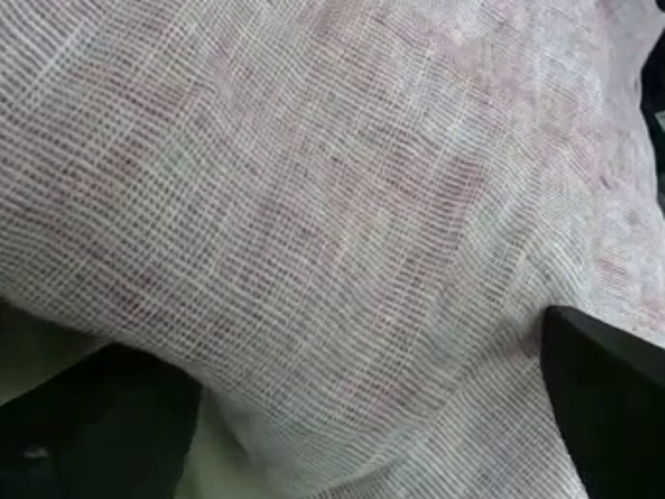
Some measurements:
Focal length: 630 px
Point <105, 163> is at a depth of 2.8in.
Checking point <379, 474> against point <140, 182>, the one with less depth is point <140, 182>.
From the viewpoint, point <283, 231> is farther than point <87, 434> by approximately 0.9in.
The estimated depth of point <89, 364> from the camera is 3.1in.
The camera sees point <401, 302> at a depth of 3.9in.
